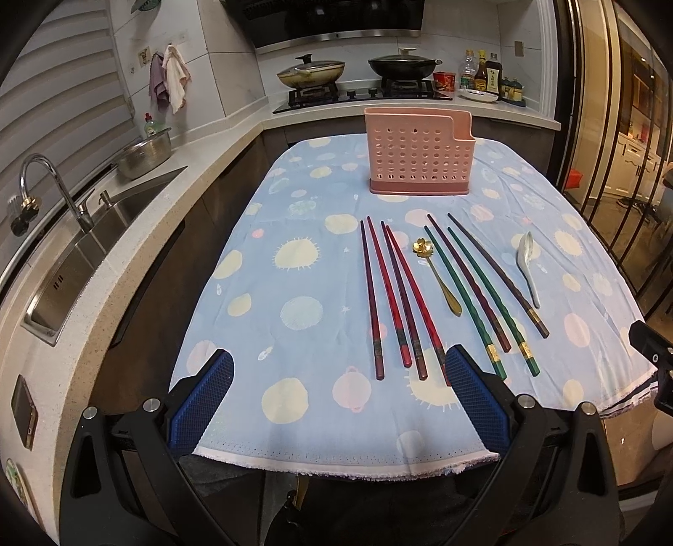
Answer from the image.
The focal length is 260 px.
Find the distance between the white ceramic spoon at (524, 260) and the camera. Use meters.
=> 0.285 m.
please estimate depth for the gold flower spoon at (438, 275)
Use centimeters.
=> 29.5 cm.
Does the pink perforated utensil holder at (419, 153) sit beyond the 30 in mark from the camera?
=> No.
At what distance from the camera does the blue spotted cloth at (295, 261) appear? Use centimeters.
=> 34.3 cm.
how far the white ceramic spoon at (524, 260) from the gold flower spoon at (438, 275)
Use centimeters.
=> 13.5 cm.
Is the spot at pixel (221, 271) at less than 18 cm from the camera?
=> No.
